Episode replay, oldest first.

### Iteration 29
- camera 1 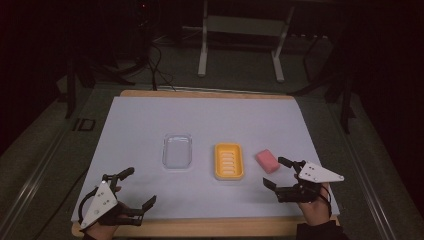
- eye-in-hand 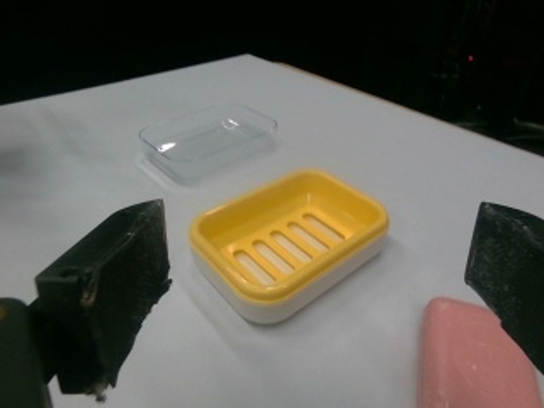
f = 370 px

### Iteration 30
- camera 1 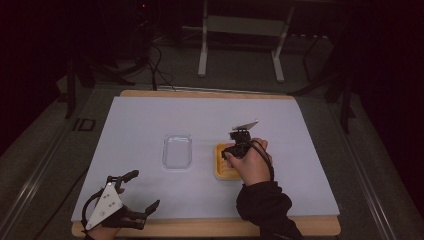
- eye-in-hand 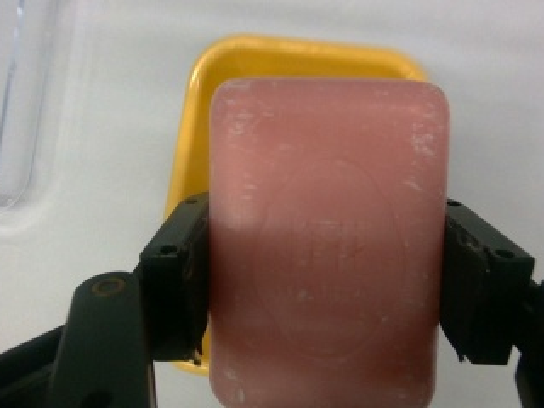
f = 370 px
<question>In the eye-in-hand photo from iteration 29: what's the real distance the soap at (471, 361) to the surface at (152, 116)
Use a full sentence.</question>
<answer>Between the soap at (471, 361) and the surface at (152, 116), the distance is 0.44 m.</answer>
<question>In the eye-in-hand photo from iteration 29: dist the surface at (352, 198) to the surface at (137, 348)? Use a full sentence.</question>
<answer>From the surface at (352, 198) to the surface at (137, 348) it is 0.18 m.</answer>
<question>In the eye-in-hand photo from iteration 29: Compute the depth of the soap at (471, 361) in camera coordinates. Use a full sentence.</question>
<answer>In camera coordinates, the soap at (471, 361) has a depth of 0.18 m.</answer>
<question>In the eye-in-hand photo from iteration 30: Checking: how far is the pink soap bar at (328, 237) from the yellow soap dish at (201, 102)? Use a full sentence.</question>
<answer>Measured point to point, the pink soap bar at (328, 237) and the yellow soap dish at (201, 102) are 0.10 m apart.</answer>
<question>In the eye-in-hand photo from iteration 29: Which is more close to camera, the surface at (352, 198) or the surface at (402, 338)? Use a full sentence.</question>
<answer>In the comparison between the surface at (352, 198) and the surface at (402, 338), the closer to the camera is the surface at (402, 338).</answer>
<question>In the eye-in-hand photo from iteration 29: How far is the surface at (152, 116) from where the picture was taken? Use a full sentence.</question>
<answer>The distance between the lens and the surface at (152, 116) is 0.49 m.</answer>
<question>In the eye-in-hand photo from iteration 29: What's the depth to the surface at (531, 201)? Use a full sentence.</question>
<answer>In camera coordinates, the surface at (531, 201) has a depth of 0.34 m.</answer>
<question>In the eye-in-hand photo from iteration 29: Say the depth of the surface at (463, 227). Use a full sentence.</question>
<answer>Looking through the camera, the surface at (463, 227) is about 0.31 m away.</answer>
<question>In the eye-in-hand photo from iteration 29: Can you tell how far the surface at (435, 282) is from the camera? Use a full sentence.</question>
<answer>The distance between the lens and the surface at (435, 282) is 0.26 m.</answer>
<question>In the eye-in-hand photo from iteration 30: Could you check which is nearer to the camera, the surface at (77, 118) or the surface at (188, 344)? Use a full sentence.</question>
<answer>When the surface at (77, 118) and the surface at (188, 344) are compared by distance to the camera, the closer is the surface at (188, 344).</answer>
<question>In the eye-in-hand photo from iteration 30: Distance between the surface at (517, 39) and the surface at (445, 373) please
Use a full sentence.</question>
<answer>From the surface at (517, 39) to the surface at (445, 373) it is 0.16 m.</answer>
